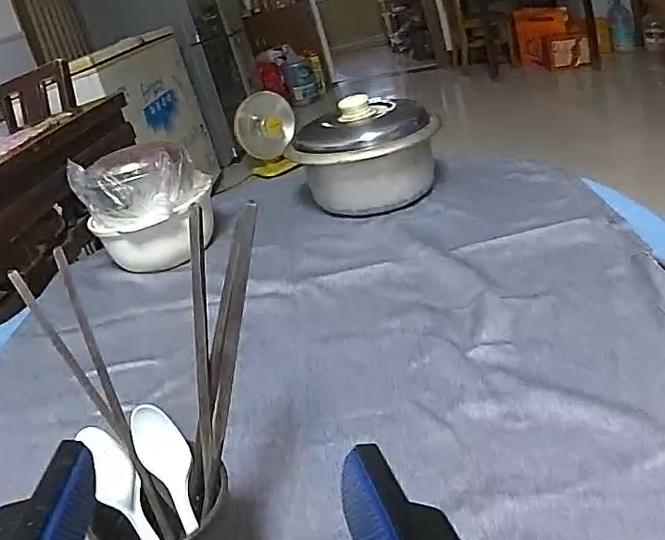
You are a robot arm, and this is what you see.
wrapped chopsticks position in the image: no wrapped chopsticks in this image
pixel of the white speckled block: not in the image
